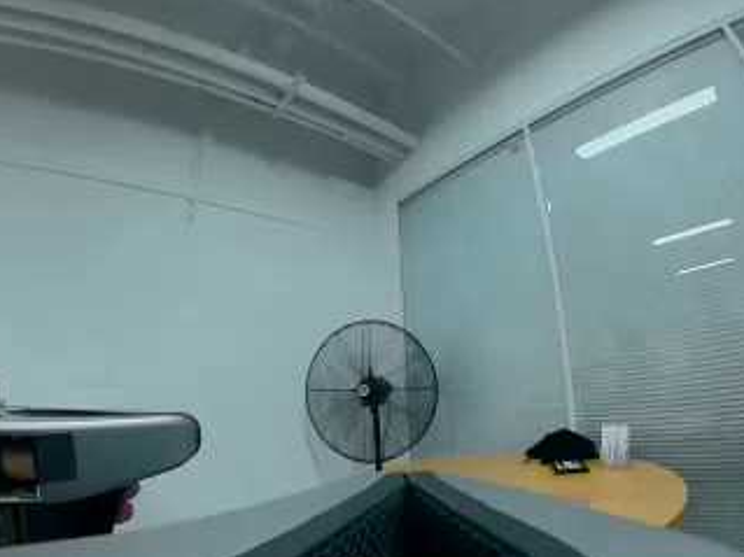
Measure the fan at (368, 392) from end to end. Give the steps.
Actual size ≈ 73.1 cm
Opposite edges: (323, 439), (418, 343)
Size in the image = √((418 - 323)² + (439 - 343)²) = 135 px
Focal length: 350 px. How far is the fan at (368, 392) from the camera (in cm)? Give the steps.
Depth = focal length × actual size / size in the image = 350 × 73.1 / 135 = 189.5 cm
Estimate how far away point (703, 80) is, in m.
1.059
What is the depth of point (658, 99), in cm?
120.1
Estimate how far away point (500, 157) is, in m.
1.798
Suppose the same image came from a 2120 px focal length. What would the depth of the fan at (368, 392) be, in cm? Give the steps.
Depth = focal length × actual size / size in the image = 2120 × 73.1 / 135 = 1147.9 cm
